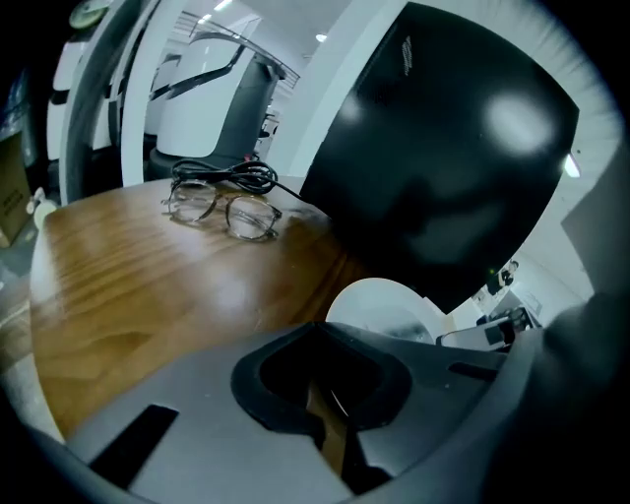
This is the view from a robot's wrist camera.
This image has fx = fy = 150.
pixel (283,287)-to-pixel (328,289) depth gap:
2.5 centimetres
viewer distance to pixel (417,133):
15.4 centimetres
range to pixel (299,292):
13.9 centimetres
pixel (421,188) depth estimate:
17.8 centimetres
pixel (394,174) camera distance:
19.1 centimetres
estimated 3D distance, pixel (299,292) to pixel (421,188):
21.7 centimetres
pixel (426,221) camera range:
18.8 centimetres
